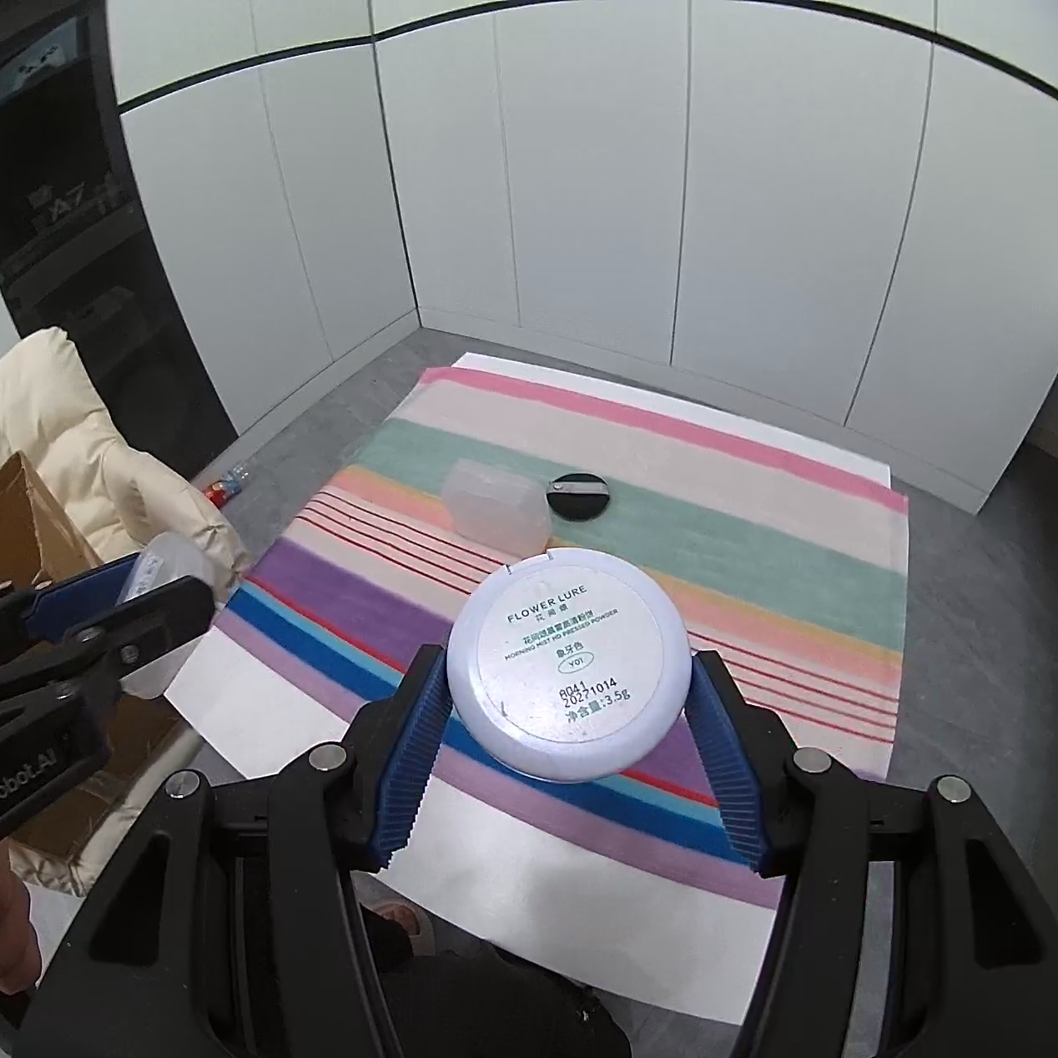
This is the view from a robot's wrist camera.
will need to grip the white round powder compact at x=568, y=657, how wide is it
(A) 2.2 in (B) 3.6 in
(A) 2.2 in
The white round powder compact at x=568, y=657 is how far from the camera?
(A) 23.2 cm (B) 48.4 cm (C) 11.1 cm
(C) 11.1 cm
